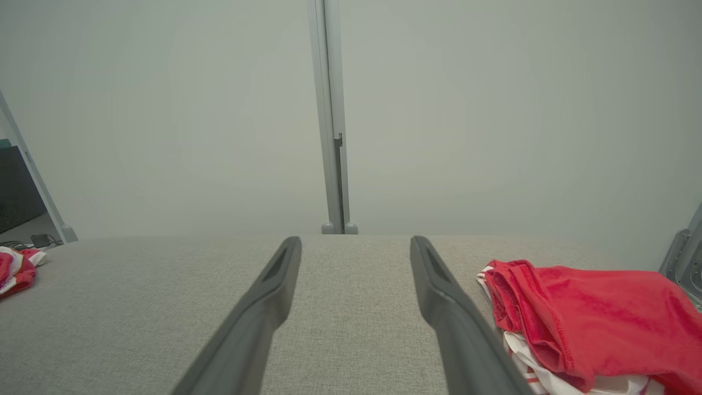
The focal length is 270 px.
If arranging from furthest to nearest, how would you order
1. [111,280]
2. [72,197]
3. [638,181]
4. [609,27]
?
[72,197] > [638,181] > [609,27] > [111,280]

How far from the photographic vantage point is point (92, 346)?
0.892 ft

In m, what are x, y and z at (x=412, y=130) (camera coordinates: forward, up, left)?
(0.700, 0.233, -0.162)

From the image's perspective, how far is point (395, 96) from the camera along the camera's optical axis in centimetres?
67.1

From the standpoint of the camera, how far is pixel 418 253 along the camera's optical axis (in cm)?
9.5

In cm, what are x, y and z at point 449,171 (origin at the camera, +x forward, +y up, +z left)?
(73.3, 13.1, -27.1)

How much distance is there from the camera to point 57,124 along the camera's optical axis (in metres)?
0.798

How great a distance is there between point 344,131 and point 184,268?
502mm

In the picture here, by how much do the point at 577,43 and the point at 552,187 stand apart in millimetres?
341

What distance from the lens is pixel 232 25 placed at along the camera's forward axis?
645 mm

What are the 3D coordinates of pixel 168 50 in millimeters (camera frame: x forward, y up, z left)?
(682, 439, 470)

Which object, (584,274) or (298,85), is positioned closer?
(584,274)

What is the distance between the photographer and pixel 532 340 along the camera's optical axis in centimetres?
22.6

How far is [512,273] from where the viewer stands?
28.4 cm

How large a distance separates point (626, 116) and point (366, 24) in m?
0.661

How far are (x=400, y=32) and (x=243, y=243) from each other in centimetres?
57.8

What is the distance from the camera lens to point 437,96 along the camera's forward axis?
2.163 ft

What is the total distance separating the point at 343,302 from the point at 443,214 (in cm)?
56.1

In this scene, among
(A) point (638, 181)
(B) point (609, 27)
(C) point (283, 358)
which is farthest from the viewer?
(A) point (638, 181)

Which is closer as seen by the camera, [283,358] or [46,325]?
[283,358]

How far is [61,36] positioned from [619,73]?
56.10 inches

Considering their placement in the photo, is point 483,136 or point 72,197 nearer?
point 483,136

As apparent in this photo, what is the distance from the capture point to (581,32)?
1.861 feet
